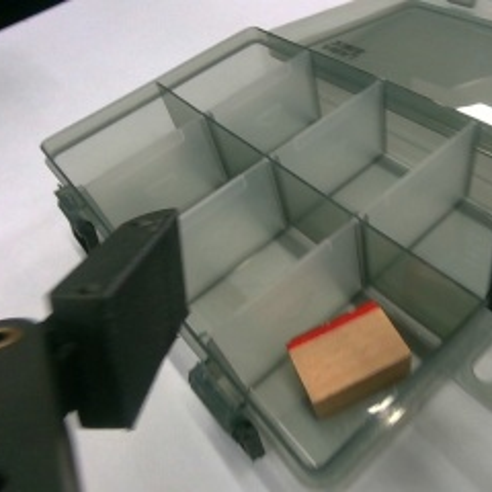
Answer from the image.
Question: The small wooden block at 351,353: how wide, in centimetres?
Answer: roughly 3.4 centimetres

